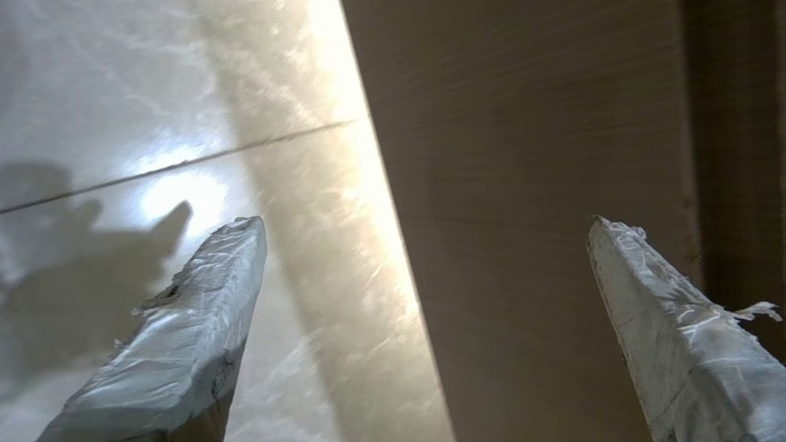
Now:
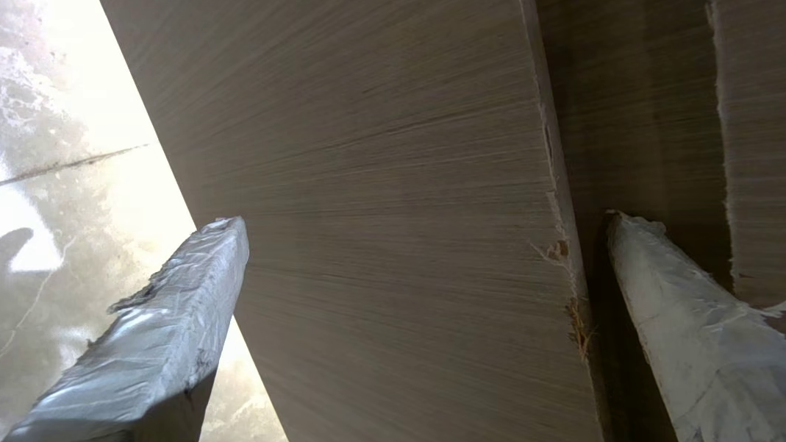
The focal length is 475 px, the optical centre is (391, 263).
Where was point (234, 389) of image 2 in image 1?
[373, 329]
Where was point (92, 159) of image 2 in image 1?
[292, 135]
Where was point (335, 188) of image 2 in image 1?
[531, 169]
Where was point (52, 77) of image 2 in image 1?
[272, 72]
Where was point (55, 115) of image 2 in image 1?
[272, 101]
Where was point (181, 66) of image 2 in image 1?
[418, 81]
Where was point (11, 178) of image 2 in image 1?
[239, 148]
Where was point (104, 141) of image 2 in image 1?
[301, 123]
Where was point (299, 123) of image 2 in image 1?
[512, 127]
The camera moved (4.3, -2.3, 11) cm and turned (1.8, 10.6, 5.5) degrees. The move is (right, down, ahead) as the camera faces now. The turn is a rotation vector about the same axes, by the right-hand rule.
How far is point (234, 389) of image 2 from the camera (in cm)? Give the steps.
Same point in image 1: (373, 329)
Lens distortion: small
Without the rotation = (373, 329) rotated by (-1.8, -10.6, -5.5) degrees = (291, 352)
Disparity in x = 291 - 234 = 57 px
Pixels from centre = 291 - 391 = -100 px
Depth = (focal length · move right - pixels from centre · move ahead) / disparity = (475 · 4.3 - (-100) · 11) / 57 = (2042.5 - (-1100)) / 57 = 3142.5 / 57 = 55.1 cm
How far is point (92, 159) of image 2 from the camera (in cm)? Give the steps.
Same point in image 1: (292, 135)
Lens distortion: small
Without the rotation = (292, 135) rotated by (-1.8, -10.6, -5.5) degrees = (185, 159)
Disparity in x = 185 - 92 = 93 px
Pixels from centre = 185 - 391 = -206 px
Depth = (focal length · move right - pixels from centre · move ahead) / disparity = (475 · 4.3 - (-206) · 11) / 93 = (2042.5 - (-2266)) / 93 = 4308.5 / 93 = 46.3 cm
